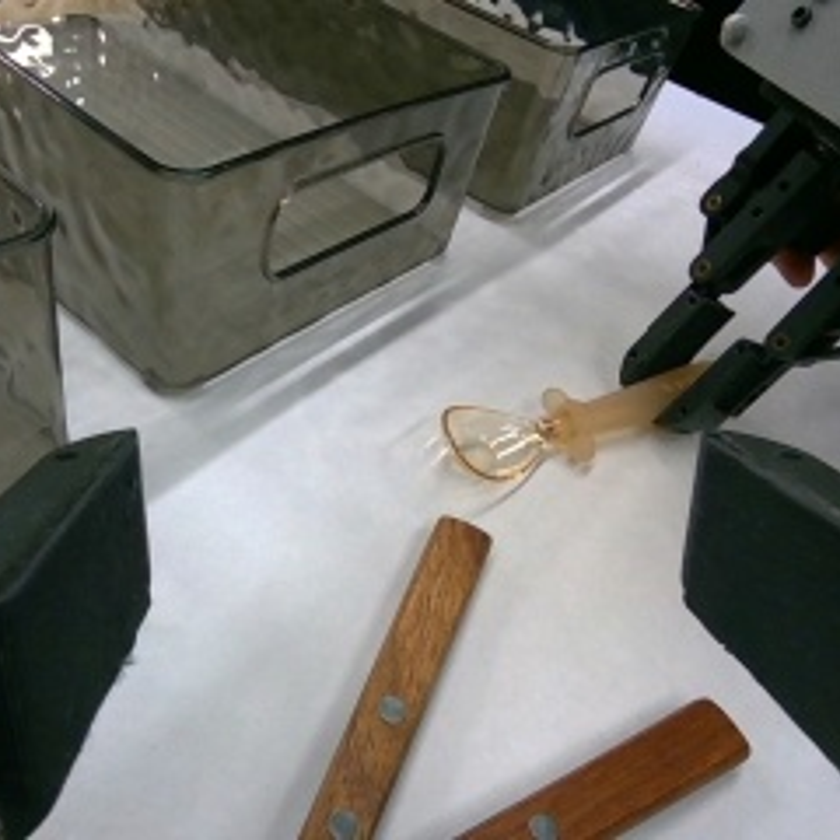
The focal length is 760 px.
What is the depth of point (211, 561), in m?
0.20
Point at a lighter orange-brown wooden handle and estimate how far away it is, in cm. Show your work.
Pixel: (365, 768)
Opposite edges: (373, 675), (427, 699)
Apparent span = √((427 − 373)² + (699 − 675)²) = 59 px
Actual span ≈ 1.3 cm
Distance = focal length × actual span / apparent span = 760 × 1.3 / 59 = 16.7 cm
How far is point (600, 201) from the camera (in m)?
0.38
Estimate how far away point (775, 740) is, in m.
0.19
